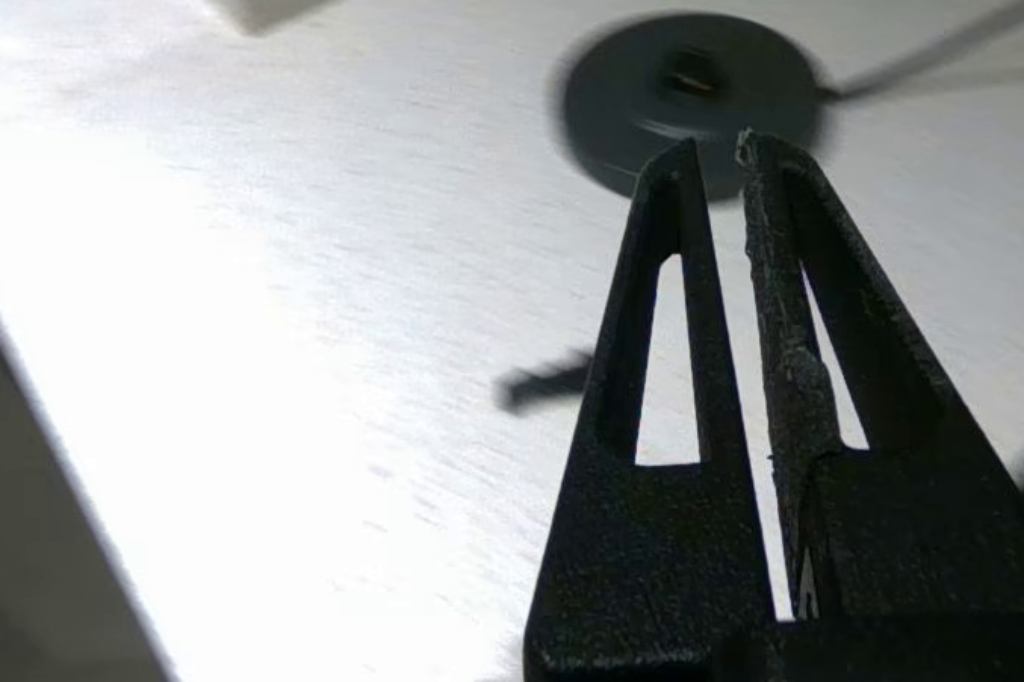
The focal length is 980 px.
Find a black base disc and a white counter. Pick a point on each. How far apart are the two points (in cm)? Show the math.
Black base disc: pixel (684, 96), depth ≈ 49.2 cm
White counter: pixel (291, 223), depth ≈ 46.0 cm
Gap across the image ≈ 19.7 cm
Depth gap = 49.2 - 46.0 = 3.2 cm
Distance = √(gap across the image² + depth gap²) = √(19.7² + 3.2²) = 20.0 cm
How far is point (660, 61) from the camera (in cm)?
51.5
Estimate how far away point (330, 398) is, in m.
0.392
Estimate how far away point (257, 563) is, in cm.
34.3
